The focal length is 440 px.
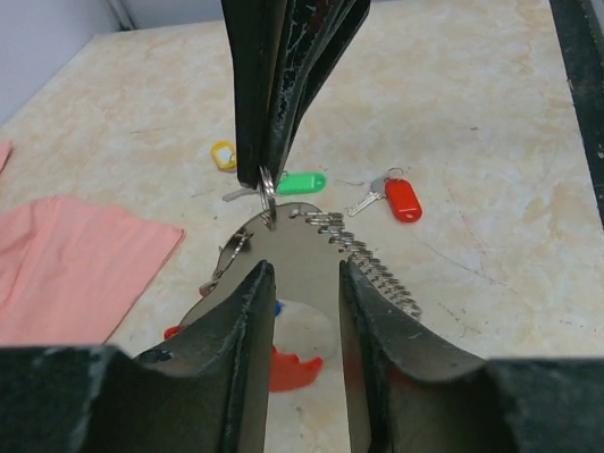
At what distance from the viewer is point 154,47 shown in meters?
0.671

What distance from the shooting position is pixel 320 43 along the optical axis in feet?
0.373

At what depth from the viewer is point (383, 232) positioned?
349mm

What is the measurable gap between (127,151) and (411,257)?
34.5 cm

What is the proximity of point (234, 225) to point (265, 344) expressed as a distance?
0.284 m

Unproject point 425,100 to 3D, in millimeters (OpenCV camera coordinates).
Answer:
(125, -128, 445)

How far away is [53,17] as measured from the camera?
2.237 feet

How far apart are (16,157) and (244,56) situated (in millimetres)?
552

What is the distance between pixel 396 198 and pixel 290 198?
9.5cm

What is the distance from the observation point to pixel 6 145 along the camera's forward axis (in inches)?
21.87

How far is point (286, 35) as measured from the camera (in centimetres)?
11.1

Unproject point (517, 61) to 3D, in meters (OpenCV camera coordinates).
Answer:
(0.224, -0.171, 0.453)

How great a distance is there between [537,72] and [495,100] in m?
0.061

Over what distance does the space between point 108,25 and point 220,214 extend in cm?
59.0

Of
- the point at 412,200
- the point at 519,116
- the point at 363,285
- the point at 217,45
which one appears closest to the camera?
the point at 363,285

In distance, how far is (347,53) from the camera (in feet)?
1.759

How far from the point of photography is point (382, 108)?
451 mm

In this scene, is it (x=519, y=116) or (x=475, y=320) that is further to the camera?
(x=519, y=116)

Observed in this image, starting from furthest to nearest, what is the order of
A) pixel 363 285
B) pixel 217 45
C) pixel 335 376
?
pixel 217 45 → pixel 335 376 → pixel 363 285

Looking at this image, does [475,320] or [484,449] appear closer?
[484,449]

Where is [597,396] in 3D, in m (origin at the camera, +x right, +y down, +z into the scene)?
(0.022, 0.013, 0.033)

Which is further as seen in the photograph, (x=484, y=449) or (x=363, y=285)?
(x=363, y=285)

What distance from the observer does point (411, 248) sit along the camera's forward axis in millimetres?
334
